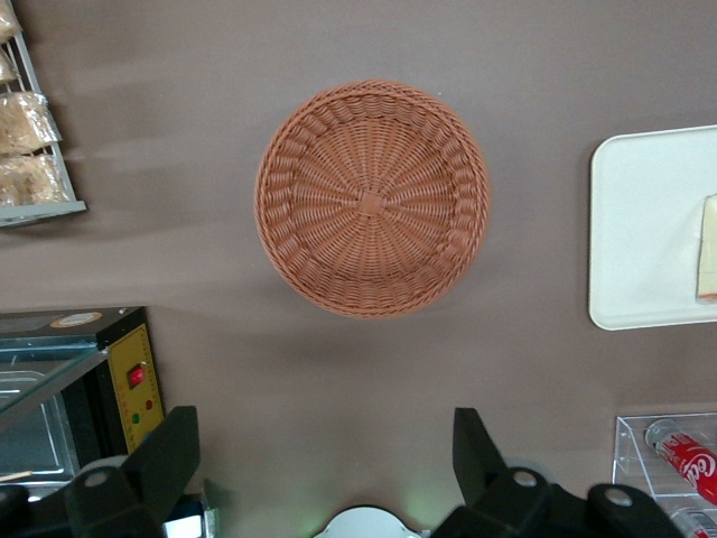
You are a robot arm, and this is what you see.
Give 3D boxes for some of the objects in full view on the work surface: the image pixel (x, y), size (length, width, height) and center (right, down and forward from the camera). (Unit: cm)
1. round wicker basket: [372, 197]; [28.2, 28.1, 6.1]; [1.7, -8.2, 56.7] cm

